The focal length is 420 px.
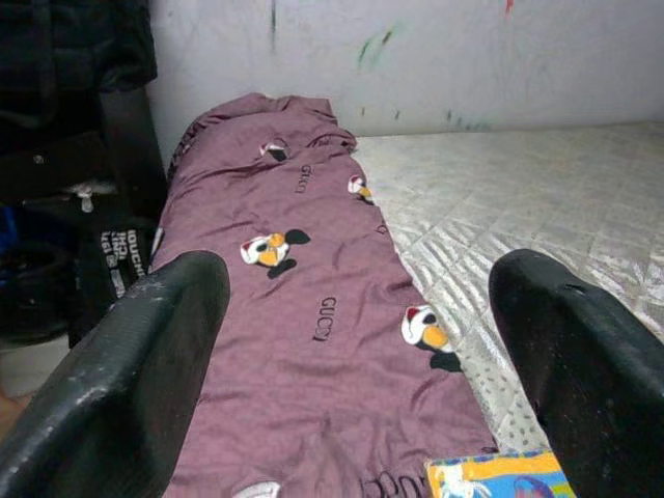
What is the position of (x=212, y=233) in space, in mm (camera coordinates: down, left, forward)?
(-31, 245, 841)

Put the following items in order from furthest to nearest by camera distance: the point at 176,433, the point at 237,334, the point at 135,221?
the point at 135,221, the point at 237,334, the point at 176,433

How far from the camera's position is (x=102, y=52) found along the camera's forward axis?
0.86 metres

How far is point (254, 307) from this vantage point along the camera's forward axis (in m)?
0.66

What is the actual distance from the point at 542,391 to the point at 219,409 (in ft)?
1.57

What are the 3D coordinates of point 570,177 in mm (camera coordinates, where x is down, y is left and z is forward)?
(-192, -629, 1124)

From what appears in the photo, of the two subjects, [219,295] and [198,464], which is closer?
[219,295]

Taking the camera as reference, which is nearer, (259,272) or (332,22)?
(259,272)

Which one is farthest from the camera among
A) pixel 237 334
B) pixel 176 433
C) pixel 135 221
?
pixel 135 221

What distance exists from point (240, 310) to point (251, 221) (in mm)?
271

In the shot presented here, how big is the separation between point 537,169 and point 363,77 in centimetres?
60.1

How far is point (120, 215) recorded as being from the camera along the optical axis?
107.4 cm

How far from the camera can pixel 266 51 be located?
1260mm

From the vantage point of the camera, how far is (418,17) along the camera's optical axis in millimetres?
1280

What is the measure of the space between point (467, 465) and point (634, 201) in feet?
2.91

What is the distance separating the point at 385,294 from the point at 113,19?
30.91 inches

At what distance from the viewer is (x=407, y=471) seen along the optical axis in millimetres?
404

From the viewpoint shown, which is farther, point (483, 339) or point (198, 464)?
point (483, 339)

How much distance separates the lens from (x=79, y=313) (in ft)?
3.57

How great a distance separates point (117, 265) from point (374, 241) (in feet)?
2.24

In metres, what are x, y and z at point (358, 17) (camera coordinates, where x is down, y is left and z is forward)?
(-0.696, -0.070, 1.254)

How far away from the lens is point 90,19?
0.83 metres

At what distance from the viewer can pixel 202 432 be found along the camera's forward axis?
1.538 feet
